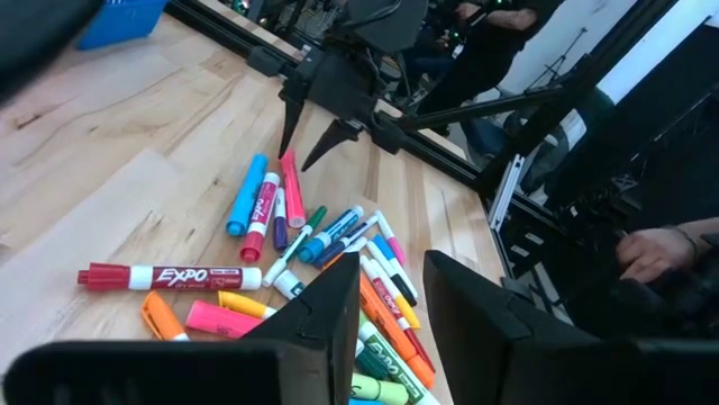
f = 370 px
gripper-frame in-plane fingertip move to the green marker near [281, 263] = 84mm to the left / 108mm down
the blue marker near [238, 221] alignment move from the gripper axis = 121mm to the left / 68mm down
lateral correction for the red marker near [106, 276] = 180mm to the left
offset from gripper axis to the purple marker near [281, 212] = 93mm to the left / 77mm down
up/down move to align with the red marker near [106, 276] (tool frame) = 70mm down
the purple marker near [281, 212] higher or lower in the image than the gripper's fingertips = higher
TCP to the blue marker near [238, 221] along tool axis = 204mm
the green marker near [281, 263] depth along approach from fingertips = 198mm
